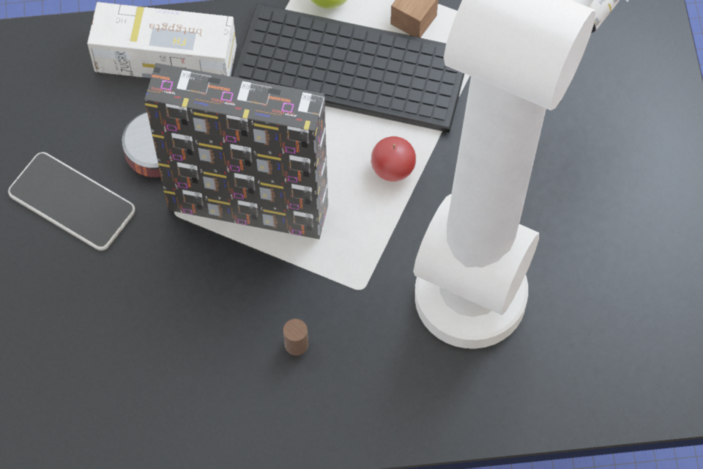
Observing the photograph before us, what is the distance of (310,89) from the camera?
2321mm

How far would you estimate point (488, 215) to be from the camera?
6.361 ft

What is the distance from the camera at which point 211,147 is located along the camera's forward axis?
81.85 inches

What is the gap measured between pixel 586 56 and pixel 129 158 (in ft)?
2.071

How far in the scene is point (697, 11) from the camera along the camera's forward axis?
10.384ft

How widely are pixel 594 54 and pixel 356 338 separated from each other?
0.528 meters

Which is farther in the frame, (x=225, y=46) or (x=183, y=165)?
(x=225, y=46)

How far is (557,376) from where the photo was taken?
2156 mm

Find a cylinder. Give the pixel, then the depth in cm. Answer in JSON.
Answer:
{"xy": [296, 337], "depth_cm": 213.1}

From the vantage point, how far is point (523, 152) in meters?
1.844

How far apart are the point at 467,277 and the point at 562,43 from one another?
1.463 ft

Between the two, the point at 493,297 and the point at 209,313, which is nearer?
the point at 493,297

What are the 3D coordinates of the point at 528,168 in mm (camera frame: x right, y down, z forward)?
(191, -72, 1885)

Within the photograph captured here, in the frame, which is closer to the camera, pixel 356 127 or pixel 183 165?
pixel 183 165

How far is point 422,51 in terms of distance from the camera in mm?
2347

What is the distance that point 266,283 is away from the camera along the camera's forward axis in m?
2.215

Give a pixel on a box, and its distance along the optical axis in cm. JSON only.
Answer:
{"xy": [240, 149], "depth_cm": 206.9}

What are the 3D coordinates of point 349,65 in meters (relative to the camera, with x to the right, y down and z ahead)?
(-0.002, -0.226, 2.338)

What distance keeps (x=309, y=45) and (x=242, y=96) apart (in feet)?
1.184
